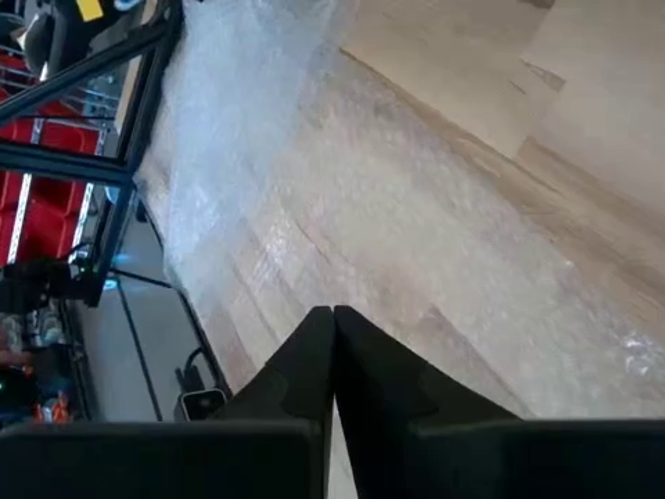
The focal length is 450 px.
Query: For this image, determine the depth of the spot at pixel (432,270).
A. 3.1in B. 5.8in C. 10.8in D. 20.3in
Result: C. 10.8in
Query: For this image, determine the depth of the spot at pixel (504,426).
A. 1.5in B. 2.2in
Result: A. 1.5in
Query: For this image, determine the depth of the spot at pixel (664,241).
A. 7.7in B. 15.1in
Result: A. 7.7in
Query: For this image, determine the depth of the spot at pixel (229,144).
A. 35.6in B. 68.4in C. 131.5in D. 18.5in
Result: D. 18.5in
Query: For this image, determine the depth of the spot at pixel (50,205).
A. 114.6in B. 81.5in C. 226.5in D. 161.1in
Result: A. 114.6in
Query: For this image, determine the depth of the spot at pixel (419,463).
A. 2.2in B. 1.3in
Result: A. 2.2in
